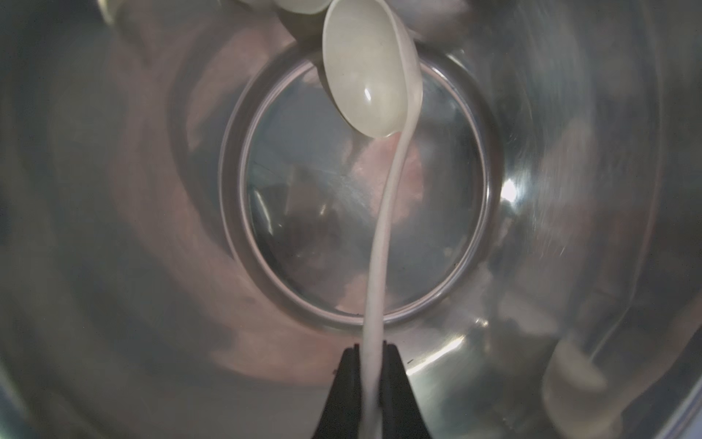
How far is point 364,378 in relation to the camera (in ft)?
0.255

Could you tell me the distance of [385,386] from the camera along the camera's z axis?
0.235 feet

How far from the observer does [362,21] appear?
121 millimetres

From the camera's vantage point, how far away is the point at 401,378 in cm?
7.4

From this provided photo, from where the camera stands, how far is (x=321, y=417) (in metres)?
0.062

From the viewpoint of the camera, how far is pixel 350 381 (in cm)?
7.2

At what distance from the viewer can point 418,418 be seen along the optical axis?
0.200ft

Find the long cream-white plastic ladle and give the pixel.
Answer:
[381,235]
